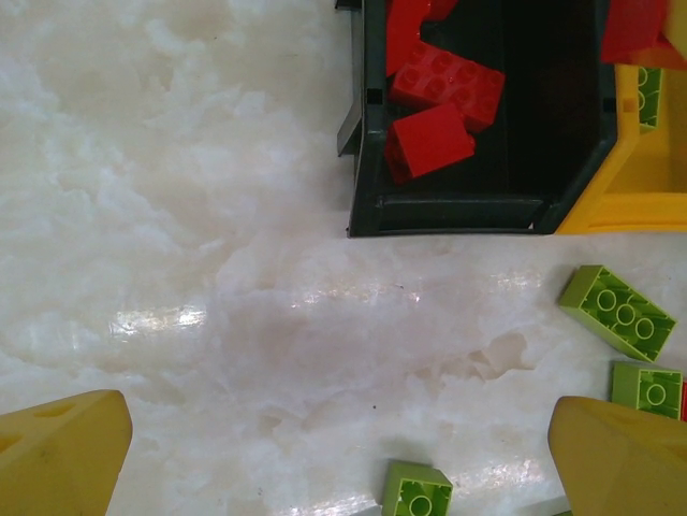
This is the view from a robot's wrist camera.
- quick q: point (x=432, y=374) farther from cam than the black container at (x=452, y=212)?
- Yes.
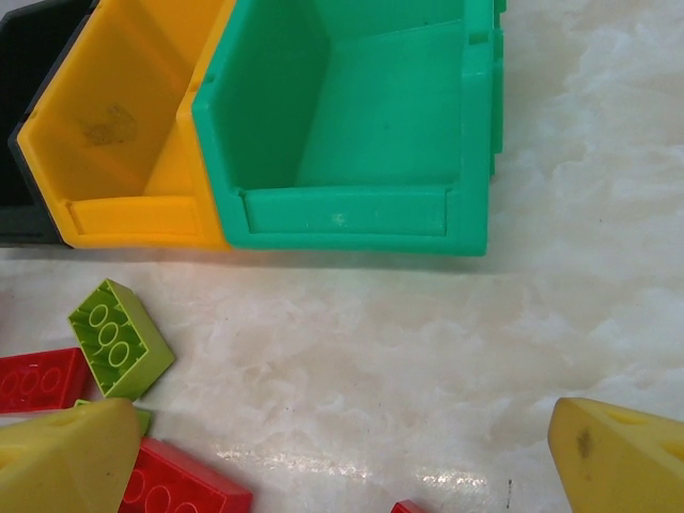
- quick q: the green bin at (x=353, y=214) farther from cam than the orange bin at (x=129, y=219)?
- No.
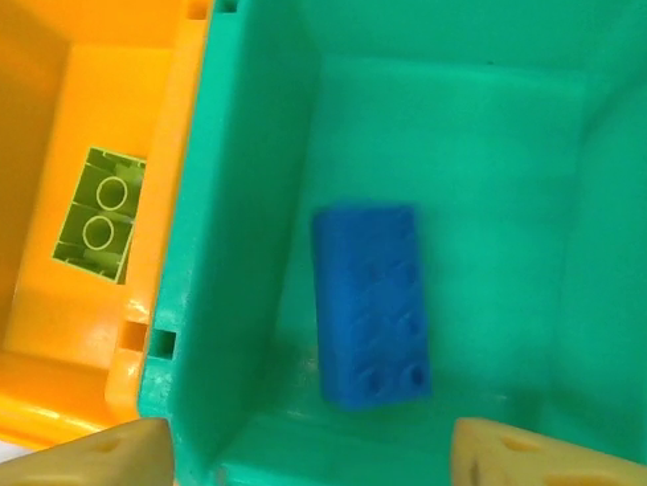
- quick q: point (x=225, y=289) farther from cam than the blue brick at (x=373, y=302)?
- No.
